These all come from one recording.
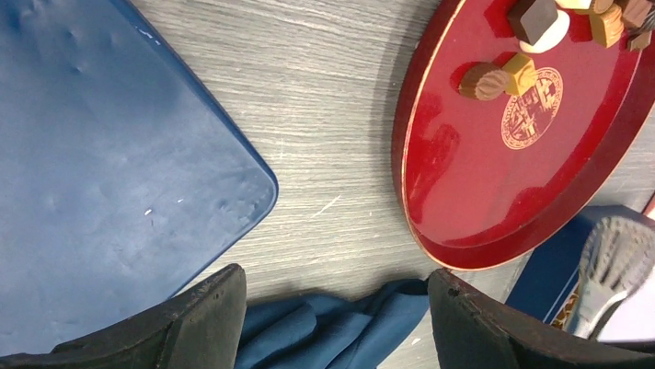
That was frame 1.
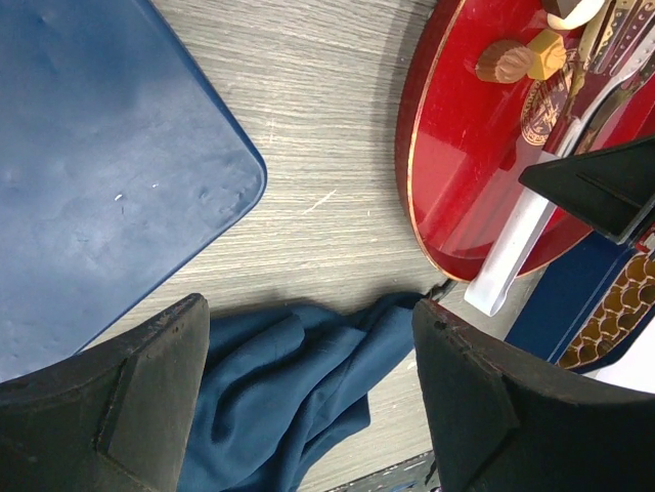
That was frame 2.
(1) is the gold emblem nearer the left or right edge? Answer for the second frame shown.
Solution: Right.
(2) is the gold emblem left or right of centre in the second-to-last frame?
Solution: Right.
